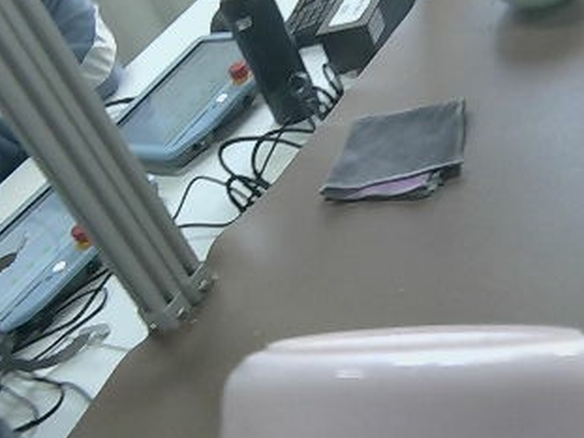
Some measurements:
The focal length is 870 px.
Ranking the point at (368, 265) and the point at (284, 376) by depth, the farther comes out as the point at (368, 265).
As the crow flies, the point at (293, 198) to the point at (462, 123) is 20 centimeters.
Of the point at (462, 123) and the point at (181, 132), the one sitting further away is the point at (181, 132).
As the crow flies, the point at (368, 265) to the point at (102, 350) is 37 centimeters.
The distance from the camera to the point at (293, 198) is 94 centimeters.
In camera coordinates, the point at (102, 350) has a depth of 100 centimeters.
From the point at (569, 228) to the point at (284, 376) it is 59 centimeters.
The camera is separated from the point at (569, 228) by 69 centimeters.
